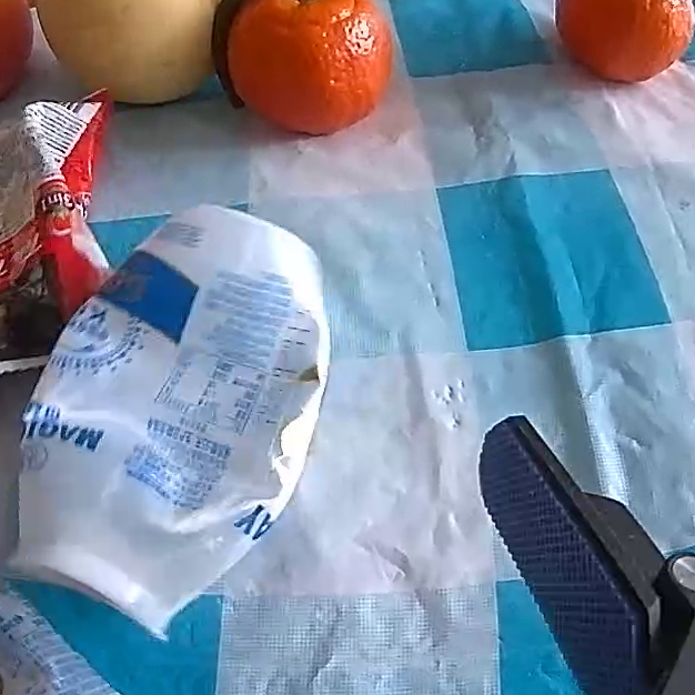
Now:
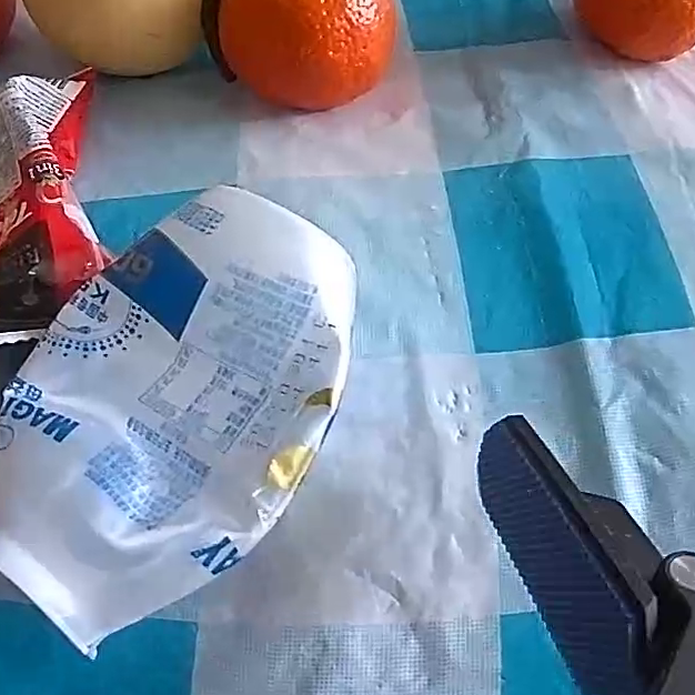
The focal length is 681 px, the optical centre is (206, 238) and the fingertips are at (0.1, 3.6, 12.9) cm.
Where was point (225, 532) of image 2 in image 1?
[257, 501]
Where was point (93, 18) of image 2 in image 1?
[111, 51]
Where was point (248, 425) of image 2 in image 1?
[255, 408]
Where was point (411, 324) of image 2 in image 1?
[411, 329]
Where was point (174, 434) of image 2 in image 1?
[193, 425]
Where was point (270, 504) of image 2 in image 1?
[287, 473]
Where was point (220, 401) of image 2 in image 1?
[225, 391]
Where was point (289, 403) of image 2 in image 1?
[285, 383]
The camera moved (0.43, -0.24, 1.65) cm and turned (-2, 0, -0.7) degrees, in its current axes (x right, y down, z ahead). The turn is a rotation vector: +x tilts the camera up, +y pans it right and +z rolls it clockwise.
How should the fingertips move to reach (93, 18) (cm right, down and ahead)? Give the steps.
Same point in image 1: (111, 51)
Lens distortion: too large to triangulate
Depth by eye ≈ 20.4 cm
Right of the camera ≈ -3.5 cm
Down from the camera ≈ -6.9 cm
From the fingertips = (right, down, depth) - fingertips = (-3.5, -6.9, 20.4) - (0.1, 3.6, 12.9) = (-3.6, -10.5, 7.5) cm
Would the fingertips close on that exact spot? no
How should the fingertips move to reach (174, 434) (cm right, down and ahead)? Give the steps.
Same point in image 1: (193, 425)
Lens distortion: small
With the camera's turn undone = (193, 425) rotated by (2, 0, 0.7) degrees = (191, 399)
Parallax in y = 399 - 434 = -35 px
Pixels from centre = 399 - 238 = 161 px
Depth = (focal length · move down - pixels from centre · move ahead) / parallax = (681 · (-0.24) - 161 · 1.65) / (-35) = (-163.44 - 265.65) / (-35) = -429.09 / (-35) = 12.3 cm
Right of the camera = (x - centre x) · depth / focal length = (174 - 206) · 12.3 / 681 = -0.6 cm
Down from the camera = (y - centre y) · depth / focal length = (434 - 238) · 12.3 / 681 = 3.5 cm
From the fingertips = (right, down, depth) - fingertips = (-0.6, 3.5, 12.3) - (0.1, 3.6, 12.9) = (-0.7, -0.1, -0.6) cm
Would the fingertips close on that exact spot? yes
